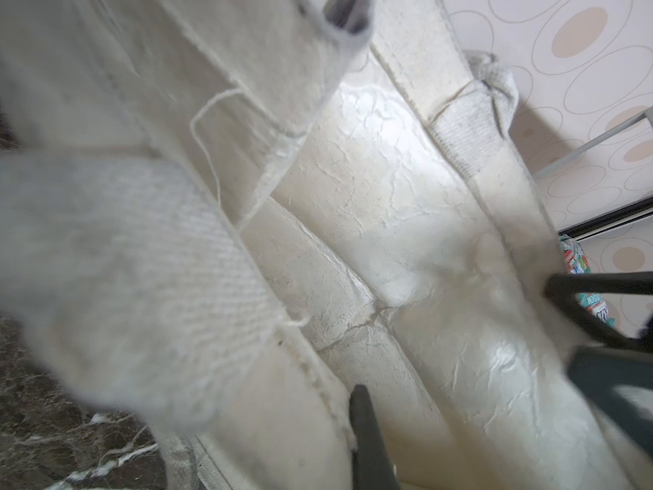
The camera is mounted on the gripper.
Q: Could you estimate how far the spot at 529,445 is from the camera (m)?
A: It's roughly 0.175 m from the lens.
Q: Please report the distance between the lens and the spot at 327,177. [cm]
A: The camera is 15.0 cm from the spot at 327,177.
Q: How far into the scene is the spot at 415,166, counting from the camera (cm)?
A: That's 14.2 cm.
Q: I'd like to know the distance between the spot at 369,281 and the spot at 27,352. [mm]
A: About 257 mm.
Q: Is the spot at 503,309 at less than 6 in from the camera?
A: no
